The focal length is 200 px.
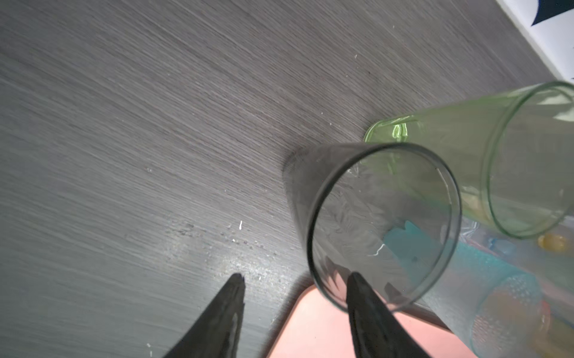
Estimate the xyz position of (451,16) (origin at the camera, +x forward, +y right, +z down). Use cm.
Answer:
(23.9, 18.8, -17.3)

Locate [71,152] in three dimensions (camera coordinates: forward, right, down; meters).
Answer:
(0.175, -0.196, -0.015)

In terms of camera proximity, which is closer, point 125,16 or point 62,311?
point 125,16

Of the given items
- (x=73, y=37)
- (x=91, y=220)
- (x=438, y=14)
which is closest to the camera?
(x=73, y=37)

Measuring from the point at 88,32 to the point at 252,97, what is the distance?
13.8cm

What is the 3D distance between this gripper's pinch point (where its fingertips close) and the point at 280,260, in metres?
0.153

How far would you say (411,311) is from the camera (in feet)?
0.989

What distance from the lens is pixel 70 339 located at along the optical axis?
200 mm

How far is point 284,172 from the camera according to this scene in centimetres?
21.8

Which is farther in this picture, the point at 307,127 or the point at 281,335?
the point at 281,335

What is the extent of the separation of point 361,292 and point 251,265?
7.05 inches

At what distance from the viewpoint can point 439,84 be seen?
0.250 meters

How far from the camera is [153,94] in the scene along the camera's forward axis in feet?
0.597

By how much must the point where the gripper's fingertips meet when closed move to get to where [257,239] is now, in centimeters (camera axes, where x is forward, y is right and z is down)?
(13.3, -4.1, 2.2)

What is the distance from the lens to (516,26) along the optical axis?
0.874 ft

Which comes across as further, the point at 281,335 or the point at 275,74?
the point at 281,335

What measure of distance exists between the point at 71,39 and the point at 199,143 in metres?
0.121

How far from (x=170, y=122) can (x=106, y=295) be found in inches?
6.90

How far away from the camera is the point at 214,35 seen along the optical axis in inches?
7.30

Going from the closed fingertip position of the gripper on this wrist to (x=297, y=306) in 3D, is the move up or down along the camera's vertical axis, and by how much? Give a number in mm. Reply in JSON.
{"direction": "down", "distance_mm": 105}

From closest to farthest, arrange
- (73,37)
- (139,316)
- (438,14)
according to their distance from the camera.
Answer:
1. (73,37)
2. (139,316)
3. (438,14)

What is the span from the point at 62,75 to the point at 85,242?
0.139m

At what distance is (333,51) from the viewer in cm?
21.3

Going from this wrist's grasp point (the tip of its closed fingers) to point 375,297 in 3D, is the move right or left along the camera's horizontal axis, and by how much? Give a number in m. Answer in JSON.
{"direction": "right", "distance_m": 0.031}

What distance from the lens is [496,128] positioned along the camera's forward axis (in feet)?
0.339

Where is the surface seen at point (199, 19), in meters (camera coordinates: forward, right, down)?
(0.181, -0.086, -0.128)

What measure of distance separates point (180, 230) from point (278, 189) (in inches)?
4.29
